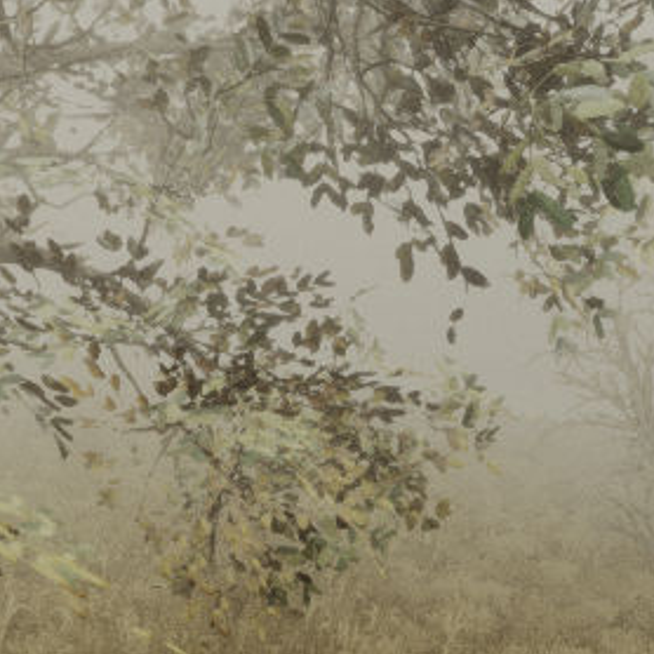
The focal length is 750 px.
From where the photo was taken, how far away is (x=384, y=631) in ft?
26.4

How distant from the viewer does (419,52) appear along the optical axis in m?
5.60

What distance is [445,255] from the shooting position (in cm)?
562

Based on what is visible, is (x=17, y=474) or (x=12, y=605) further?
(x=17, y=474)

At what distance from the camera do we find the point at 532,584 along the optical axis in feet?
33.8

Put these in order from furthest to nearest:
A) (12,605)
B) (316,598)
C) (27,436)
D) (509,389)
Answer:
(509,389) → (27,436) → (316,598) → (12,605)

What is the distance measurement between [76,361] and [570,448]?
21.9m

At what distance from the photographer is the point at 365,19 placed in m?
5.75

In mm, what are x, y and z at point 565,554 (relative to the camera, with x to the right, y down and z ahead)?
(4080, 3902, 12647)

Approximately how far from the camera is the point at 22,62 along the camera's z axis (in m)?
4.78

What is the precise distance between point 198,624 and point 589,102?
6311 mm

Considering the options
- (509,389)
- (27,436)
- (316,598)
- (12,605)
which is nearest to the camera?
(12,605)

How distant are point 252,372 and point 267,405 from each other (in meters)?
1.37

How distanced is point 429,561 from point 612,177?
306 inches

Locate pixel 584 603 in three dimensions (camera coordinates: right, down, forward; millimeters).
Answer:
(3423, 3690, 9810)

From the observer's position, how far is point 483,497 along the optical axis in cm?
1494

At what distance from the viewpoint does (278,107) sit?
4421mm

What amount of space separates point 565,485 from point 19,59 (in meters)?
17.0

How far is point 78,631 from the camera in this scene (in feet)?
21.8

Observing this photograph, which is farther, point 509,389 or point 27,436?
point 509,389

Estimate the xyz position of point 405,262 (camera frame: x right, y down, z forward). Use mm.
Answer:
(608, -480, 5784)

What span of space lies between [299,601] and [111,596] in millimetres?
1971

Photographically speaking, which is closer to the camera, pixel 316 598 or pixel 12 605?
pixel 12 605
